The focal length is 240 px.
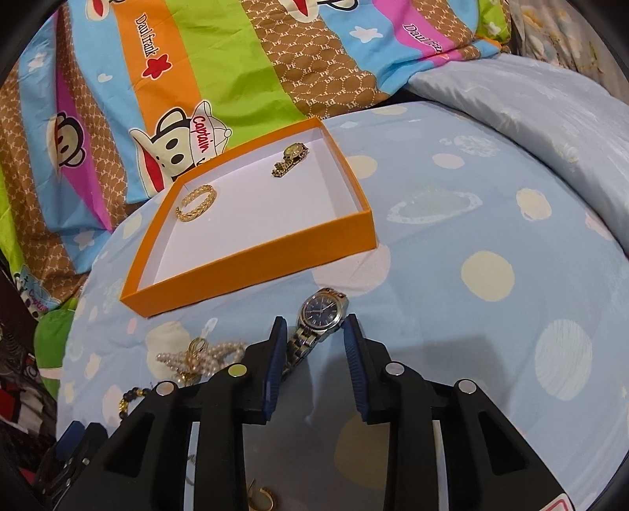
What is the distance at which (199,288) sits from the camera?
6.29 inches

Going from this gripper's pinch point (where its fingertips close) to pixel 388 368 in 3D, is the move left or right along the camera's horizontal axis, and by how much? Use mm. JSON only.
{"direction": "right", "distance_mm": 25}

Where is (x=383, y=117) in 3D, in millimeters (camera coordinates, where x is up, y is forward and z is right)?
(201, 281, 92)

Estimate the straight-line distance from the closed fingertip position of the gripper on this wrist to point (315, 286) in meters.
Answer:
0.031

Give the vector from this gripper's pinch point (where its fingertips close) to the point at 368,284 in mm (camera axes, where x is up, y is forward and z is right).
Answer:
(25, 10, 29)

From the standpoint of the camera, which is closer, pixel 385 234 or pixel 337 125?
pixel 385 234

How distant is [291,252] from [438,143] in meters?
0.196

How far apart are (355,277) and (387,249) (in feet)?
0.091

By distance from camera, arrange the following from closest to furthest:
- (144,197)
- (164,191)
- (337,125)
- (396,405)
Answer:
(396,405)
(337,125)
(164,191)
(144,197)

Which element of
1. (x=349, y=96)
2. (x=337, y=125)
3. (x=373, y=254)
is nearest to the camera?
(x=373, y=254)

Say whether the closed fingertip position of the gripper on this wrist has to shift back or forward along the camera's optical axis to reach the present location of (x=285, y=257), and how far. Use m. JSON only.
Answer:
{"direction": "forward", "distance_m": 0.022}

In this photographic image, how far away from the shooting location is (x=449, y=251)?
0.135m

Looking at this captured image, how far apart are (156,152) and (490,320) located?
53.3 cm

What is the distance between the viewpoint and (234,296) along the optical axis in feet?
0.539

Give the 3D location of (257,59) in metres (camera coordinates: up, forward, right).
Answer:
(0.386, 0.327, -0.110)

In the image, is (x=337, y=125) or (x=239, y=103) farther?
(x=239, y=103)

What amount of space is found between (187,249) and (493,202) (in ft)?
0.904

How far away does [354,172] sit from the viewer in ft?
0.700

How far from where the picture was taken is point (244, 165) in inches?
11.56

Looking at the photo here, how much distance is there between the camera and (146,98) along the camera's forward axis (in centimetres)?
31.7

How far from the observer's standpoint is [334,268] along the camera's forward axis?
154 mm

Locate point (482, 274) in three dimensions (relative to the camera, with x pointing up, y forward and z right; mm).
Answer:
(-5, 118, 97)

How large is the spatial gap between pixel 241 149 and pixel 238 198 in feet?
0.284

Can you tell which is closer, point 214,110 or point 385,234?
point 385,234

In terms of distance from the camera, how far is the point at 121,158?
14.97 inches

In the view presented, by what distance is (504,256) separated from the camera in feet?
0.388

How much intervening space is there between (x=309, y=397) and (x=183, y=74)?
0.564 m
